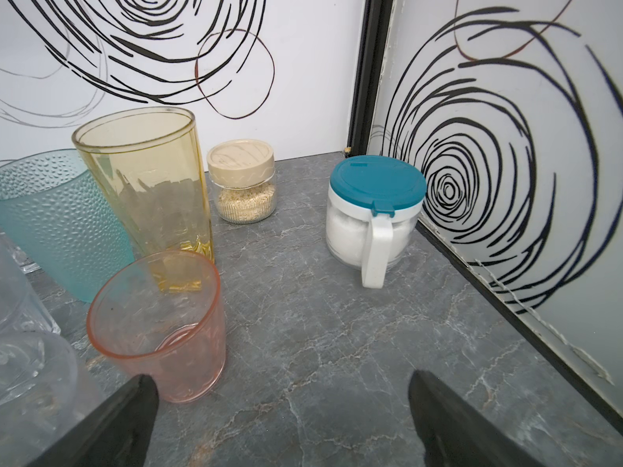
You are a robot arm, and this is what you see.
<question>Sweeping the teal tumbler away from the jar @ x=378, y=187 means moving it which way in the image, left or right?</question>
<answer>left</answer>
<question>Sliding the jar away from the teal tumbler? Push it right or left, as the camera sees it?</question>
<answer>right</answer>
